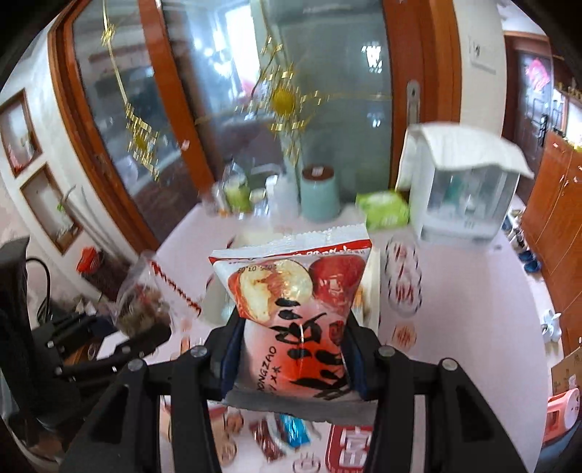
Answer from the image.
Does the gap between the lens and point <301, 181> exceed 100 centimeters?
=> no
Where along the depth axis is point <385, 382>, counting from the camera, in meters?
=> 0.063 meters
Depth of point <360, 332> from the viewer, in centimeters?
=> 9.1 centimeters
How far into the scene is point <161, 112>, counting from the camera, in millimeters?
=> 603 millimeters
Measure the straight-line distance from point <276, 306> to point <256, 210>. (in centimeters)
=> 63.5 centimeters
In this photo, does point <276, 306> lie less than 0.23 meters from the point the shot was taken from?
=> yes
